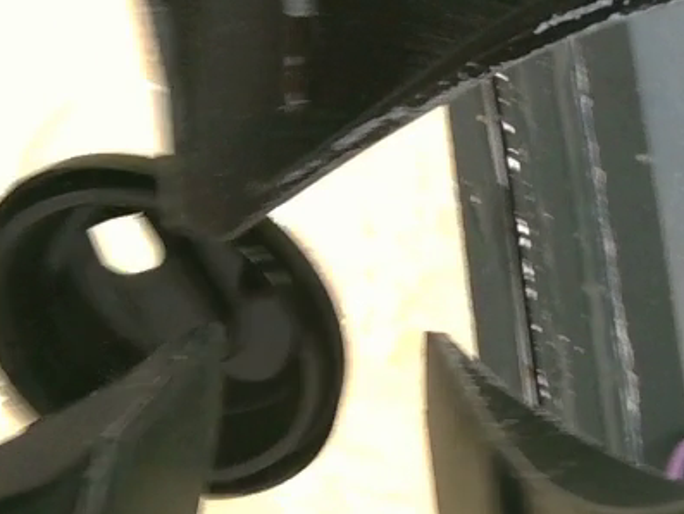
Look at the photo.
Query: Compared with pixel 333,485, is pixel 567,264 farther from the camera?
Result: yes
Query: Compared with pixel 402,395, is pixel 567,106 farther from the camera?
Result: yes
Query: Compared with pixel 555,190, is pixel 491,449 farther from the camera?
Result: no
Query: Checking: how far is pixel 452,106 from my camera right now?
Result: 0.418 m
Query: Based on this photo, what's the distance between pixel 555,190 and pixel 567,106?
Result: 0.060 m
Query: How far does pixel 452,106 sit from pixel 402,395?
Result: 0.180 m
